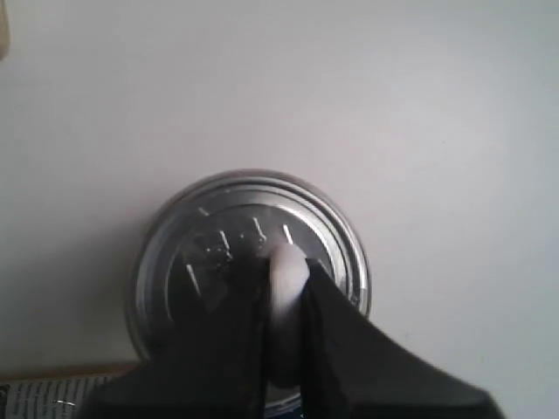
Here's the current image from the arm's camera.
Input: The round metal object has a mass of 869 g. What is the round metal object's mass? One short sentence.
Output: Its mass is 869 g.
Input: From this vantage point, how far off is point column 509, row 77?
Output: 10.7 inches
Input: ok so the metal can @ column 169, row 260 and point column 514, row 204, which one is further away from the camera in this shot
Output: point column 514, row 204
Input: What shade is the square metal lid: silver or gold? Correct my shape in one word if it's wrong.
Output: Round
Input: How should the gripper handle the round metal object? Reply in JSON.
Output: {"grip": "around the rim", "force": "gentle", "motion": "slow and straight up"}
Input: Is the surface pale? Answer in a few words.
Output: Yes, it's pale.
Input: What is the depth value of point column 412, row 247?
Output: 10.3 inches
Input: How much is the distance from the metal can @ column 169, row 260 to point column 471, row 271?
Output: 8.1 inches
